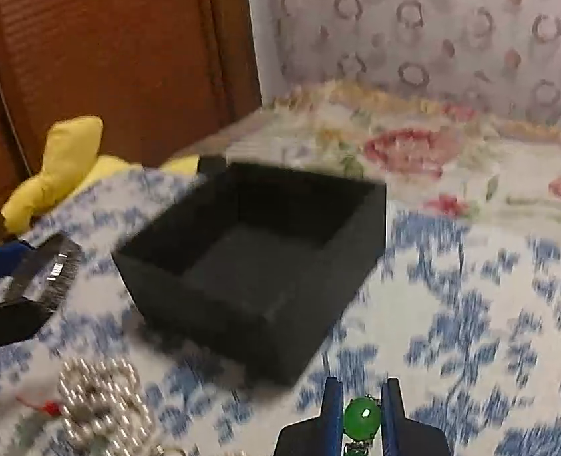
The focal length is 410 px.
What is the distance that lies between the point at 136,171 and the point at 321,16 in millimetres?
1853

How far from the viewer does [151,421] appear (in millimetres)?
203

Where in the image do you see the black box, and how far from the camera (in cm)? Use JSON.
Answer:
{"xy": [258, 255], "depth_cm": 30.4}

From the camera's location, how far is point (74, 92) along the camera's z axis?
0.89 m

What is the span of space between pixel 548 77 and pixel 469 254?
71.64 inches

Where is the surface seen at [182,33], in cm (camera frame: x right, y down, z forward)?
(-32.5, -60.2, 114.7)

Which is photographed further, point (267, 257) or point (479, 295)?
point (267, 257)

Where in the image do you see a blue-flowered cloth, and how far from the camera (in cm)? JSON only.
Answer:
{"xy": [531, 349], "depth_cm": 19.2}

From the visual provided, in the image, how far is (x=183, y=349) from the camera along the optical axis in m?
0.24

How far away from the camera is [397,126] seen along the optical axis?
1190mm

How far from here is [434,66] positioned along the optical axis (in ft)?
5.97

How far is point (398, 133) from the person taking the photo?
1145mm

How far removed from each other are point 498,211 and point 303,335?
726 mm

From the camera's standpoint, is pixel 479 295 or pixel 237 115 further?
pixel 237 115

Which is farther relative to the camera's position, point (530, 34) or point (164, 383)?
point (530, 34)

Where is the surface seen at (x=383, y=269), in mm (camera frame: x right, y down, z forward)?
(70, 28, 271)

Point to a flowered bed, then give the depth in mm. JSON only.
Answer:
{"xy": [464, 156], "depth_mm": 988}

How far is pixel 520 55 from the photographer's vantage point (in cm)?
155.4

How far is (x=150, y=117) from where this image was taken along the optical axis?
3.725ft

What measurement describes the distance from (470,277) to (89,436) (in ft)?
0.85

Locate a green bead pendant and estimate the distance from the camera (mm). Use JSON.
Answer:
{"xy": [363, 420], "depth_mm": 107}
